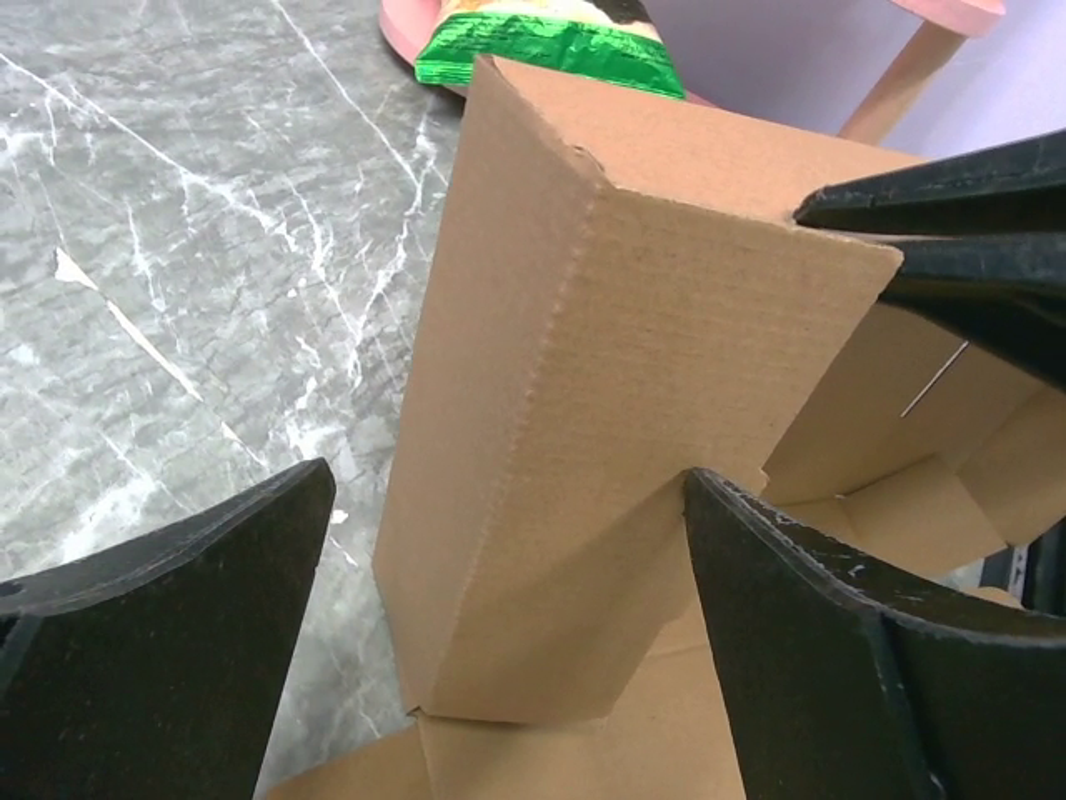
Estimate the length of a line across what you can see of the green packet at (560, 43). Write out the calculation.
Actual span ≈ 15.6 cm
Edge pixels: (431, 37), (664, 49)
Span in pixels = sqrt((664 - 431)^2 + (49 - 37)^2) = 233 px
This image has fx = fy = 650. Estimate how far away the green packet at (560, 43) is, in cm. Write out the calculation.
Distance from the camera = focal length * actual span / span in pixels = 650 * 15.6 / 233 = 43.5 cm
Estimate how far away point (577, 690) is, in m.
0.210
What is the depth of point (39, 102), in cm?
33.2
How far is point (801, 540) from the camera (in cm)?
9.9
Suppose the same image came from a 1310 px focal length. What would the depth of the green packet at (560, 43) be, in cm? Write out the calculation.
Distance from the camera = focal length * actual span / span in pixels = 1310 * 15.6 / 233 = 87.7 cm
